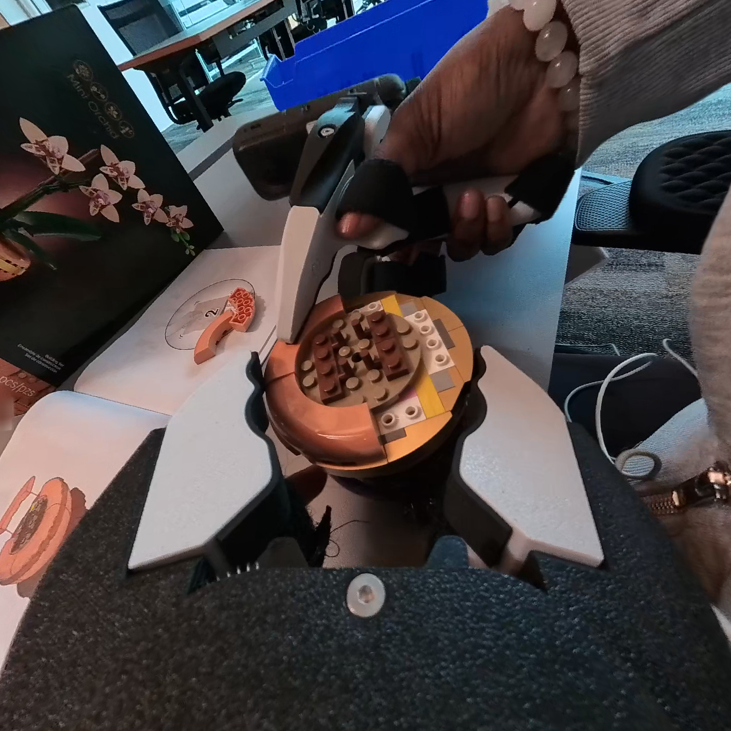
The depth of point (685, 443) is thirteen centimetres.
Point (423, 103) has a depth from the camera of fourteen centimetres.
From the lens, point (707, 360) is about eleven centimetres away.
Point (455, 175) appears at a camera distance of sixteen centimetres.
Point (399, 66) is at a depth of thirty-one centimetres.
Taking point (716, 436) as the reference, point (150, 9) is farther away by two hundred eighteen centimetres.
